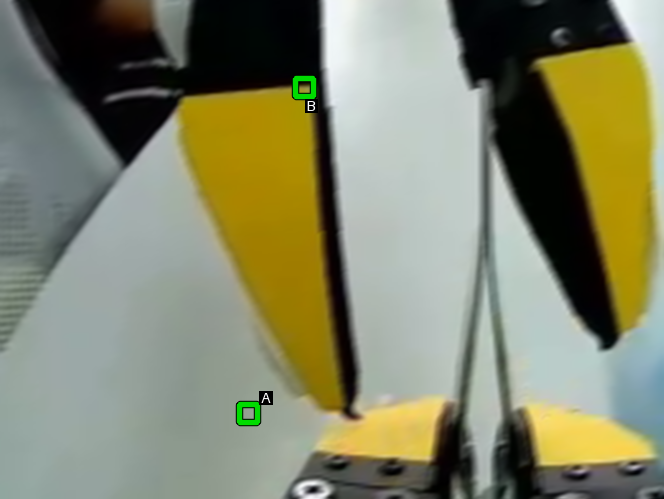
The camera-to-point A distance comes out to 17.5 centimetres.
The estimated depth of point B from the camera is 7.6 centimetres.
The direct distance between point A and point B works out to 12.9 centimetres.
